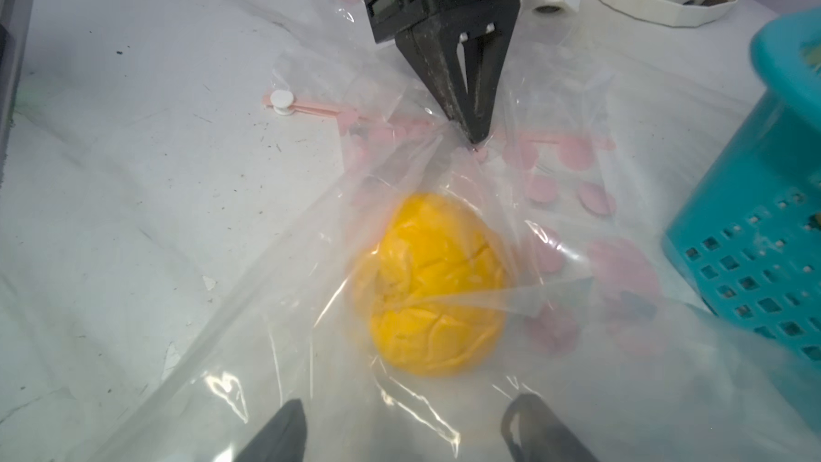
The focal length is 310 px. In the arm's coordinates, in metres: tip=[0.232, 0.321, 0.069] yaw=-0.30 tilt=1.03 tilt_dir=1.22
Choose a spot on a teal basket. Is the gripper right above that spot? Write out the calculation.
Teal basket: at (759, 242)
Going straight down, the gripper lands at: (400, 426)
Error right in the image ≈ 0.151 m
Error up in the image ≈ 0.063 m
Image right, in the arm's axes = (cos(yaw), sin(yaw)) = (cos(-0.30), sin(-0.30)) = (0.955, -0.296)
Image up, in the arm's axes = (-sin(yaw), cos(yaw)) = (0.296, 0.955)
Move = error right · image right + error up · image up = 0.151 · (0.955, -0.296) + 0.063 · (0.296, 0.955) = (0.163, 0.015) m
Target = tip + move = (0.232, 0.321) + (0.163, 0.015) = (0.395, 0.336) m
Length of the move = √(0.163² + 0.015²) = 0.164 m
Lined up (within 0.02 m)? 0.164 ≥ 0.02, so no
